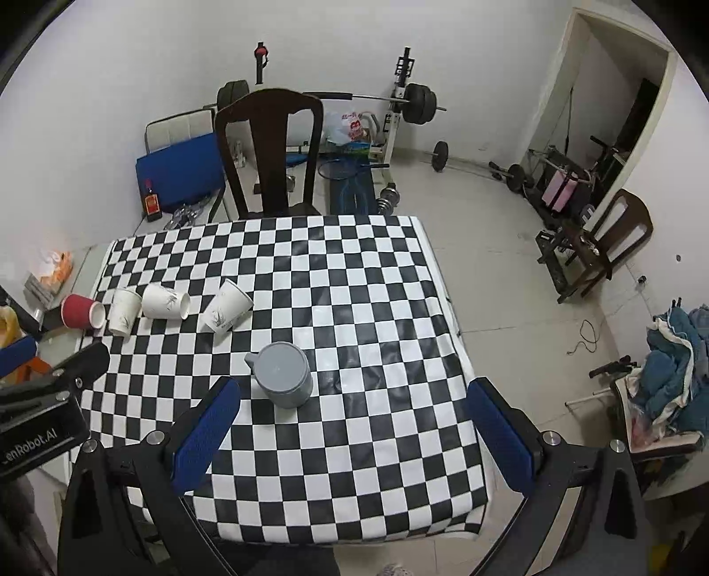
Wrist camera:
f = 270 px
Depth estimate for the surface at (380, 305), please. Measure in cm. 53.5
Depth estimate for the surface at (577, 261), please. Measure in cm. 183.0
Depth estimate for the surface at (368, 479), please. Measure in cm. 36.2
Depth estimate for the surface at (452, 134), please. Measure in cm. 209.4
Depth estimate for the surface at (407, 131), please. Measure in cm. 207.7
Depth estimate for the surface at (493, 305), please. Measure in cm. 152.8
